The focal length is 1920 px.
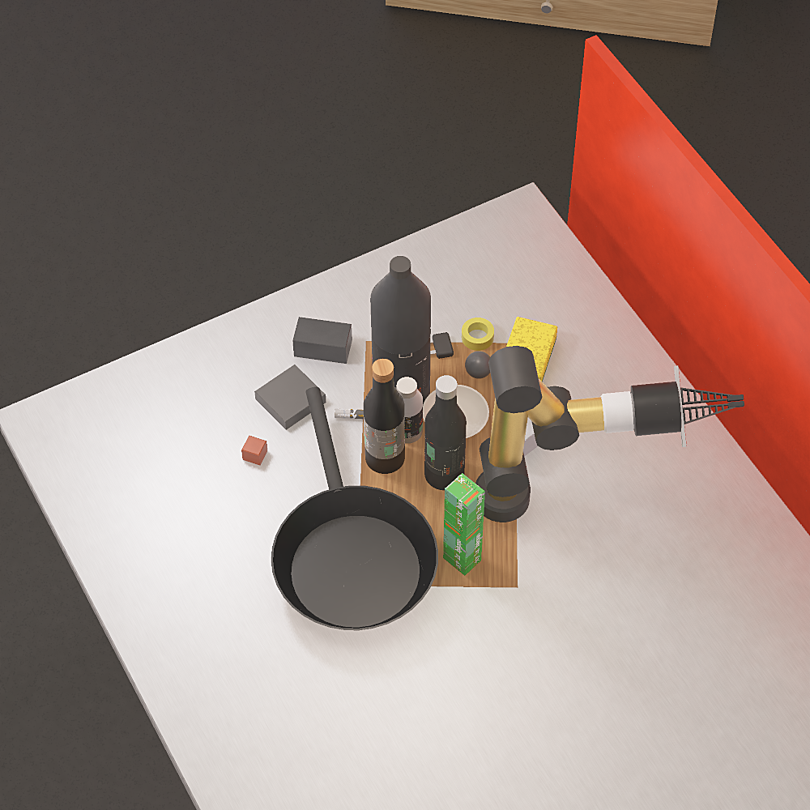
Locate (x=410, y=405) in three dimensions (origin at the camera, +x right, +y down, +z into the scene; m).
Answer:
(0.008, 0.001, 2.835)

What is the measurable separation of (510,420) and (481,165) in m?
1.764

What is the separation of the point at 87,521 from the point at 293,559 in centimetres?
31.4

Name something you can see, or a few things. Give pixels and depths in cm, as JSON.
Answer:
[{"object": "battery", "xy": [349, 413], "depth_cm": 292.4}, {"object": "bottle", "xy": [411, 408], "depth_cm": 283.8}]

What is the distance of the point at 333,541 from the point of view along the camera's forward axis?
2.806 m

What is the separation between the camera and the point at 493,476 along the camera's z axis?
107.66 inches

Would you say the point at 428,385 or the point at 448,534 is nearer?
the point at 448,534

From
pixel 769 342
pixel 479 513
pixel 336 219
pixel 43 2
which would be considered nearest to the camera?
pixel 479 513

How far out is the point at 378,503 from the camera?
2.817m

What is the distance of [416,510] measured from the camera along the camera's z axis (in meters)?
2.787

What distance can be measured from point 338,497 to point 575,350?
1.539 ft

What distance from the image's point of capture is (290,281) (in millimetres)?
4123

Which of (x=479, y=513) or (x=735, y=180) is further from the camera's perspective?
(x=735, y=180)

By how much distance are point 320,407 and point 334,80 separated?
177.1cm

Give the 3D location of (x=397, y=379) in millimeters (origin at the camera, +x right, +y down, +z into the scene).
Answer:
(-11, -38, 2864)

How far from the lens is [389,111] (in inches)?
173.52

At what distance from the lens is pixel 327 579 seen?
276.9 centimetres

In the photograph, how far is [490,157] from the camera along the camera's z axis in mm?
4324
